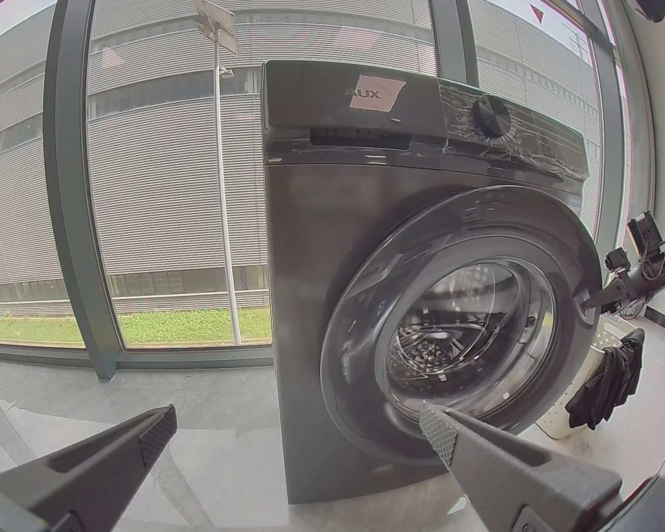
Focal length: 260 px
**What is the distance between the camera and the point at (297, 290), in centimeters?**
The camera sees the point at (297, 290) at a depth of 31.4 cm.

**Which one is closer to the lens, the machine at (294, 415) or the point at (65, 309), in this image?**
Between the machine at (294, 415) and the point at (65, 309), the lens is nearest to the machine at (294, 415).

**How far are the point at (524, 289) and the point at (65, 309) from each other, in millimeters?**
The distance of the point at (524, 289) from the point at (65, 309) is about 1574 mm.

